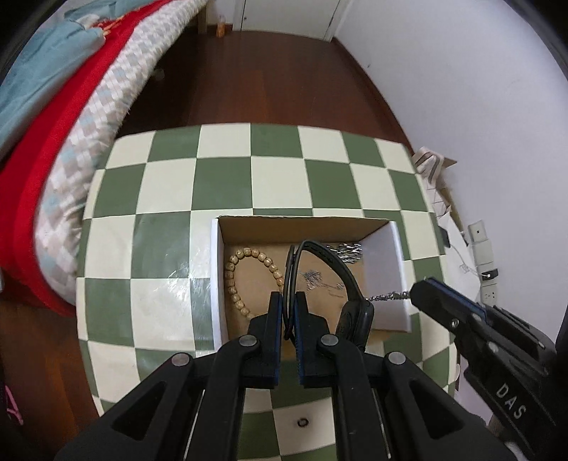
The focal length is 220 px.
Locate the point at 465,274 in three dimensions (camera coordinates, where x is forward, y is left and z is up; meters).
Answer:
(0.551, -0.613, -0.116)

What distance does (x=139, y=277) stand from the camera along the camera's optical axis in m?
0.20

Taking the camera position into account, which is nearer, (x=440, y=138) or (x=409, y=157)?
(x=409, y=157)

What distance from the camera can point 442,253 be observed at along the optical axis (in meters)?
0.30

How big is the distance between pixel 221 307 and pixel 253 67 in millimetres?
1380

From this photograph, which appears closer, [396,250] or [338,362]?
[338,362]

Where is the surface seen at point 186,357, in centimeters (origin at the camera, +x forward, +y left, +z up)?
(6.9, 3.8, -4.5)

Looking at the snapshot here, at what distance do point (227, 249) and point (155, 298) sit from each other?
9.8 cm

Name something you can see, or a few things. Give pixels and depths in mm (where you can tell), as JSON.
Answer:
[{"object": "thin silver chain", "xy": [389, 295]}, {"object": "wooden bead bracelet", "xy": [230, 277]}, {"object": "open cardboard box", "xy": [302, 225], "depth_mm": 202}, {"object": "small dark ring", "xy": [302, 422]}, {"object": "green-and-cream checkered table", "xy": [227, 184], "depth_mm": 254}, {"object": "black wristband", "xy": [327, 259]}]

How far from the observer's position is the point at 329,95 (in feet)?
3.37

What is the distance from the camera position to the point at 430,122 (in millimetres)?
760

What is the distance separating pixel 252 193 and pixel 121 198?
17.6 centimetres

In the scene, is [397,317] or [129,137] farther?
[129,137]

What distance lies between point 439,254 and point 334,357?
1.102ft

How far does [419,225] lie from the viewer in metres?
0.30

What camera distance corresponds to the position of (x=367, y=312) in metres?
0.10

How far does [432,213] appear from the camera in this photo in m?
0.32

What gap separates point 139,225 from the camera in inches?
8.49
